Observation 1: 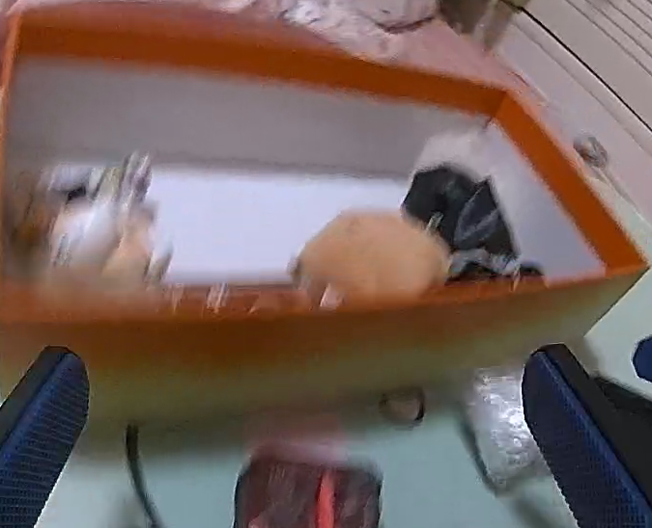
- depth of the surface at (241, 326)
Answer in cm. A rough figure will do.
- 15cm
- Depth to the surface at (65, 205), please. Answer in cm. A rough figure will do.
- 21cm
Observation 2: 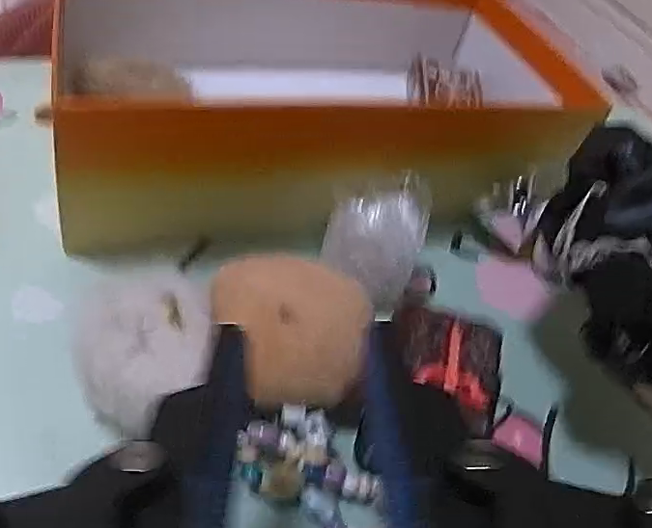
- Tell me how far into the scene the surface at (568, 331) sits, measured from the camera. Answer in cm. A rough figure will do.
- 23cm
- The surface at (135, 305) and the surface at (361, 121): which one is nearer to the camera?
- The surface at (135, 305)
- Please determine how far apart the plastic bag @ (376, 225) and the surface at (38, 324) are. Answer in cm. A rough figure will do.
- 11cm
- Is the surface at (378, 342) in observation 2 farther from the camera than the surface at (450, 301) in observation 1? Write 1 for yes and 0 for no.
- 0
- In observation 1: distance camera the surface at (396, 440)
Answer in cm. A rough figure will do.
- 21cm
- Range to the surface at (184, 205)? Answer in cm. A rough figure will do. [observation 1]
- 24cm
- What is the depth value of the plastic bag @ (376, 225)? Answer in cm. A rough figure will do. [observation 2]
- 19cm
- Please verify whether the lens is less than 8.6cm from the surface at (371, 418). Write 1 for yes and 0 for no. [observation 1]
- 0
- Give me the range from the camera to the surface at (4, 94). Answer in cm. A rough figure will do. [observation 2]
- 24cm
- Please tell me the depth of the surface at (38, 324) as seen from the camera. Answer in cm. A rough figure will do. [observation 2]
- 18cm
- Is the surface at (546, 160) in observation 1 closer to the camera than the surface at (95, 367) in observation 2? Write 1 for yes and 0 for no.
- 0
